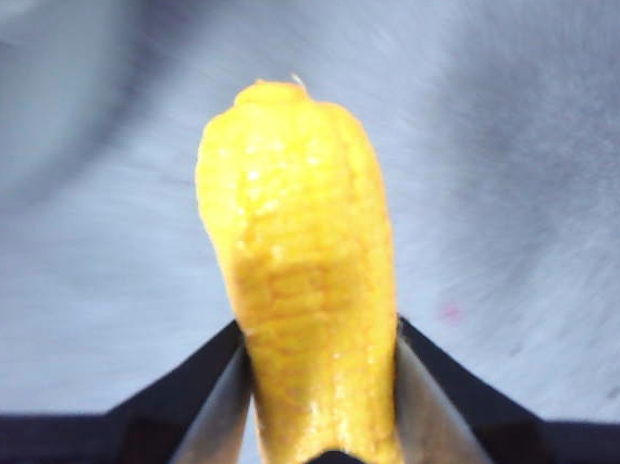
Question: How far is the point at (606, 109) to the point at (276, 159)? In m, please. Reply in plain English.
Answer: Straight-line distance, the point at (606, 109) to the point at (276, 159): 0.206 meters.

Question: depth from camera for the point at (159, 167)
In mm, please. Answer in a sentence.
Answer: Along the camera's viewing axis, the point at (159, 167) is 269 millimeters out.

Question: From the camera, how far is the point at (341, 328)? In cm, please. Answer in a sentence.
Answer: The point at (341, 328) has a depth from the camera of 10.6 centimeters.

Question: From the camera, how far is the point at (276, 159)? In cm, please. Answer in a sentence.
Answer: From the lens, the point at (276, 159) is about 9.9 centimeters away.

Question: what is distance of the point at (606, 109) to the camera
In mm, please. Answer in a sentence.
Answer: The camera is separated from the point at (606, 109) by 233 millimeters.

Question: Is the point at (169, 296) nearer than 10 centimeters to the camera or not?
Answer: no

